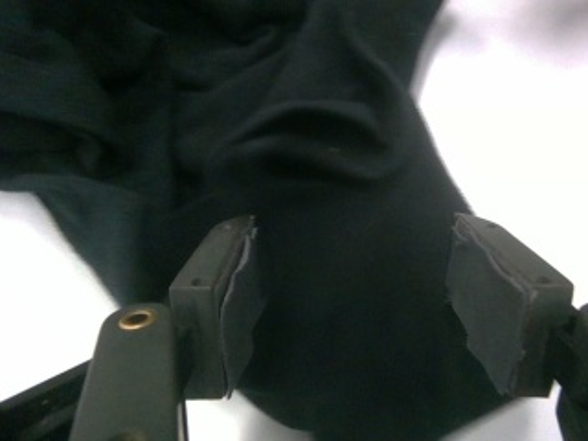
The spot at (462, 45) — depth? 205 mm
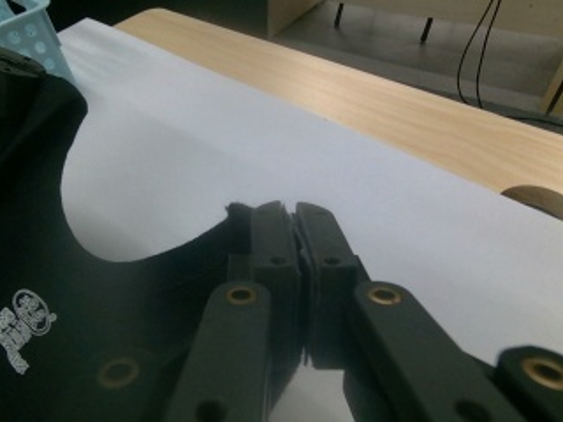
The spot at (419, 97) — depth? 345 mm
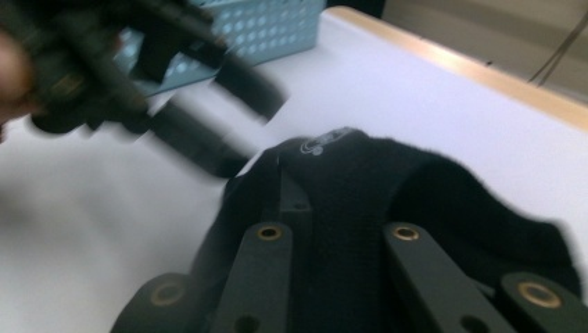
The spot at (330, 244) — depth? 74 mm
